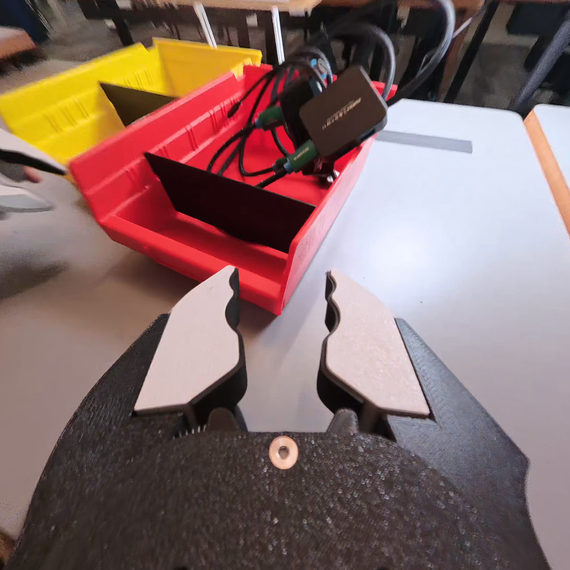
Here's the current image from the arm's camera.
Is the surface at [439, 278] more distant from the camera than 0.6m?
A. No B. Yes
A. No
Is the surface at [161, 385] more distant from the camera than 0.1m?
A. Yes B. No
B. No
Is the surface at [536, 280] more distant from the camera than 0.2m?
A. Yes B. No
A. Yes
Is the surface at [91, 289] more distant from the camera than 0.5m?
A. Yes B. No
B. No
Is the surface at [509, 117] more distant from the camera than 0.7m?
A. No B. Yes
A. No
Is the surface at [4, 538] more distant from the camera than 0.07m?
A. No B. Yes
B. Yes
